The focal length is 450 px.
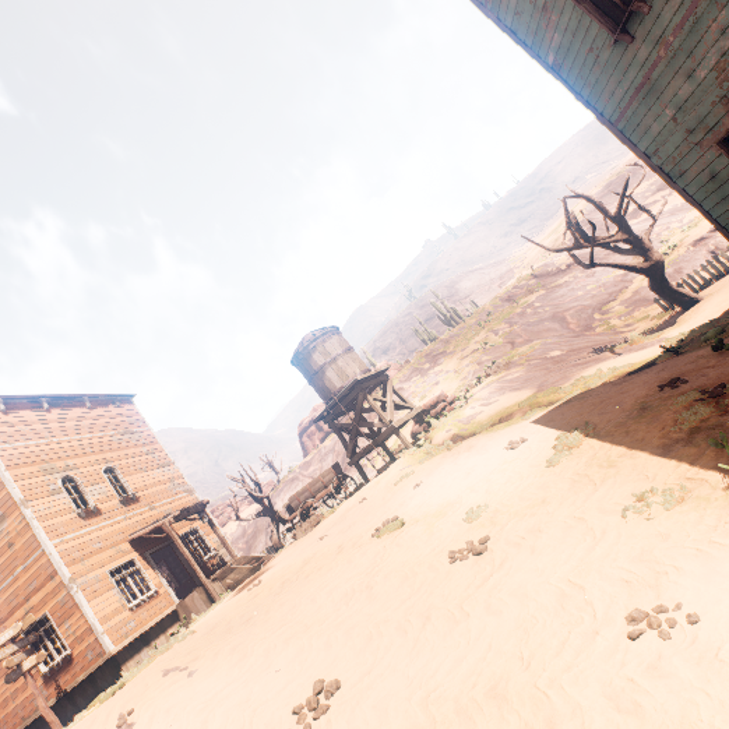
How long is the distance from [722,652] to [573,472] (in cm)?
447

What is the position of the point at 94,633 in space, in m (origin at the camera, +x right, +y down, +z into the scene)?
(-8.54, 8.53, 13.57)

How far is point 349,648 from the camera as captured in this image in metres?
6.16

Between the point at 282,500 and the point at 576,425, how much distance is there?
33.4 meters

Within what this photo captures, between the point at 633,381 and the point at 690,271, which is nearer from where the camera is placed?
the point at 633,381

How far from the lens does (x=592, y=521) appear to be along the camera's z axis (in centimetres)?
568

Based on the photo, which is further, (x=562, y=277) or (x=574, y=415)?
(x=562, y=277)

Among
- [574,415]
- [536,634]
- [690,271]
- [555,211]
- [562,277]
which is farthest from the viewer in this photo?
[555,211]

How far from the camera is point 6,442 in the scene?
15.6 m

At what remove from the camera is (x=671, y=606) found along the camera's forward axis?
12.5ft

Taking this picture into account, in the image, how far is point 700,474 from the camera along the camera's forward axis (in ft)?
17.5

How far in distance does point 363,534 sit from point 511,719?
8.03m

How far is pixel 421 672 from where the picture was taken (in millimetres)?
4845

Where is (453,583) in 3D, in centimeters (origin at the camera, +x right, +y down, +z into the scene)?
(126, 314, 627)

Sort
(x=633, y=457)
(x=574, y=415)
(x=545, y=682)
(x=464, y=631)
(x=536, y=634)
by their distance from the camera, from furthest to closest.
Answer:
(x=574, y=415) → (x=633, y=457) → (x=464, y=631) → (x=536, y=634) → (x=545, y=682)

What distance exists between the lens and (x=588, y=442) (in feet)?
27.3

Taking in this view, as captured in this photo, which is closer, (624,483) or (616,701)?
(616,701)

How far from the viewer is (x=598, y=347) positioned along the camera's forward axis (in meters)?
19.2

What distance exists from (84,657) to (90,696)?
4.25ft

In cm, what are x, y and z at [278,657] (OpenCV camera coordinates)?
(-138, 471, 693)

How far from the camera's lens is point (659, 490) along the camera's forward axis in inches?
216

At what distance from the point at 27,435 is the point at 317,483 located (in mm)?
11250

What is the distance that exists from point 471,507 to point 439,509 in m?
1.35
